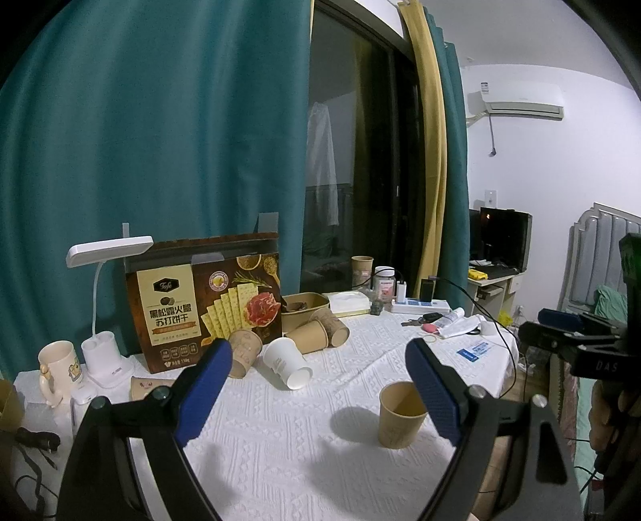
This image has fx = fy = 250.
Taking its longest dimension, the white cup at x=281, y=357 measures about 10.0 centimeters.
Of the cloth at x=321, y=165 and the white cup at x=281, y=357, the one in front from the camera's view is the white cup.
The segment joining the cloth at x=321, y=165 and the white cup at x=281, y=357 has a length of 138.7 centimeters.
